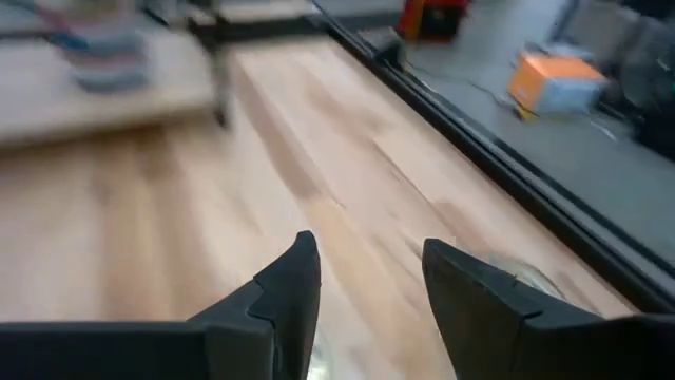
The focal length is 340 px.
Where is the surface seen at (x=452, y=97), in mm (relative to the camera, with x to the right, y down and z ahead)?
(752, -648, 2320)

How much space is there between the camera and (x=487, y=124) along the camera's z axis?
2.119 m

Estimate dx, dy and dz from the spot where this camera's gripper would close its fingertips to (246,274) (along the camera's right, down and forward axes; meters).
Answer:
(-0.091, 0.050, 0.178)

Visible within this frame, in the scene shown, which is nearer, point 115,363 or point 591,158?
point 115,363

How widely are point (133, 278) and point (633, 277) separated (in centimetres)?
43.1

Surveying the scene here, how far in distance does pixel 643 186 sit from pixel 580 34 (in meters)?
1.654

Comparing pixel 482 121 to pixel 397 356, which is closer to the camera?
pixel 397 356

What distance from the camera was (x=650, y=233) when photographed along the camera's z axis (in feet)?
5.157

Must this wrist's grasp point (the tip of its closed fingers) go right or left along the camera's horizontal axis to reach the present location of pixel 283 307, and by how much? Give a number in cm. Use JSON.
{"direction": "left", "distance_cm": 2.1}

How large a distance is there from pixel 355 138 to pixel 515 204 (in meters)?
0.201

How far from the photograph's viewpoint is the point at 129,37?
1.127 ft

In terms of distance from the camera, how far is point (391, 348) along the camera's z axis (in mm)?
254

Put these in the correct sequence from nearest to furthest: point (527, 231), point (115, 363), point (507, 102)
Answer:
point (115, 363) → point (527, 231) → point (507, 102)

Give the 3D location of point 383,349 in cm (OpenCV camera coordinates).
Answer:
(3.0, 11.6, 25.3)

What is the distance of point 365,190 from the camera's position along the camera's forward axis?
0.372 metres

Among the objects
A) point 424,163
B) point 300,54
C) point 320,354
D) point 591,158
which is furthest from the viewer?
point 591,158

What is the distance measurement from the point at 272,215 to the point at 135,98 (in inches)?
8.21

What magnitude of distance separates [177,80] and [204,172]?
129 mm

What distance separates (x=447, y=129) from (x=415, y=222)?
0.550 ft

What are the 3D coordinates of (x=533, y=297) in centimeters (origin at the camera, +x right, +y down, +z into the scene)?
(3.7, 2.0, 6.7)

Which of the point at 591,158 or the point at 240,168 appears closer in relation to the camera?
the point at 240,168

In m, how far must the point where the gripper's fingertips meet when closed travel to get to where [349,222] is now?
0.229

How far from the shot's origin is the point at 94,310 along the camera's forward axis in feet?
0.834

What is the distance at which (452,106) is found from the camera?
224.2 centimetres

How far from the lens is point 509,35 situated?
128.61 inches

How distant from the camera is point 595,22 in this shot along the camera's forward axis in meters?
2.696

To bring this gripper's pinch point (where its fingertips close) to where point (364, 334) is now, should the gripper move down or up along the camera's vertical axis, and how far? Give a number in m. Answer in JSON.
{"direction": "down", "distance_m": 0.089}
